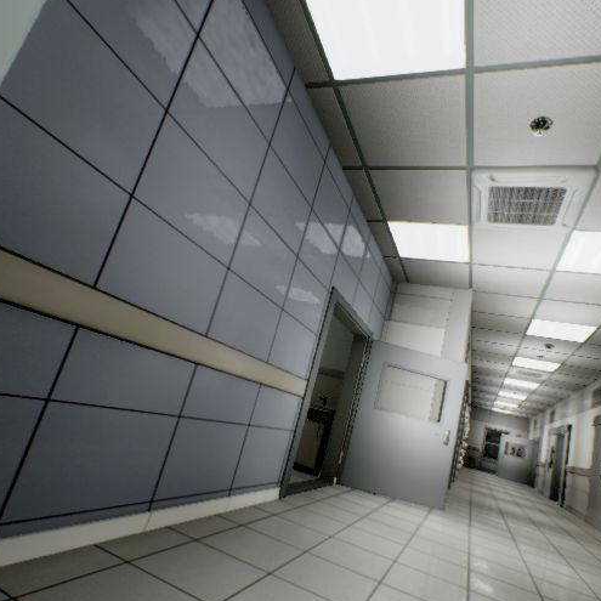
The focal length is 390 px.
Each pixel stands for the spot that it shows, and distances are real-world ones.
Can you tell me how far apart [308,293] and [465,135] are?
1.89m

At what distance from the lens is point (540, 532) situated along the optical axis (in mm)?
5217

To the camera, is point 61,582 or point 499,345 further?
point 499,345

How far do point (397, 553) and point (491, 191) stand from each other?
10.6ft

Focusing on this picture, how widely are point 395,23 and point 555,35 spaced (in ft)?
3.12

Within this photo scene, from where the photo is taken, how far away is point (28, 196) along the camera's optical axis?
1559 millimetres

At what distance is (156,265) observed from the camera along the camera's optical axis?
6.91 ft

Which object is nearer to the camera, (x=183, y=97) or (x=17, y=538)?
(x=17, y=538)

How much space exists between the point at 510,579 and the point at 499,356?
24.1 ft

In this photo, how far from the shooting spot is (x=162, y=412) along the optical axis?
88.6 inches

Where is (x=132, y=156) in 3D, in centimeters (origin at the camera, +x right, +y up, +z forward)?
(-77, 67, 192)

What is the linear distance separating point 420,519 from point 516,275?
3.37 meters

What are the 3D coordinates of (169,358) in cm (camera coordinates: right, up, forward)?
(-73, -34, 226)

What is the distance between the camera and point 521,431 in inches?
782

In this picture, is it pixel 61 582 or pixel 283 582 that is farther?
pixel 283 582

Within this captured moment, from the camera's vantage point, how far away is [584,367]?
26.9ft

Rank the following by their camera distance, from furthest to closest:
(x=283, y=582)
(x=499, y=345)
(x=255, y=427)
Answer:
(x=499, y=345) → (x=255, y=427) → (x=283, y=582)

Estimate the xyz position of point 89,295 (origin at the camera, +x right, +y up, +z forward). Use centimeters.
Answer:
(-89, 1, 174)

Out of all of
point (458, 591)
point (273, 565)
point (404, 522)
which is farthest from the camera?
point (404, 522)

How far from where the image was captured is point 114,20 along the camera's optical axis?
1784 mm

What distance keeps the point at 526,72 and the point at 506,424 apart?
22.0 meters

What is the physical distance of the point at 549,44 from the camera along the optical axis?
2305mm

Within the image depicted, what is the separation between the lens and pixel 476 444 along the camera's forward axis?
2051 centimetres
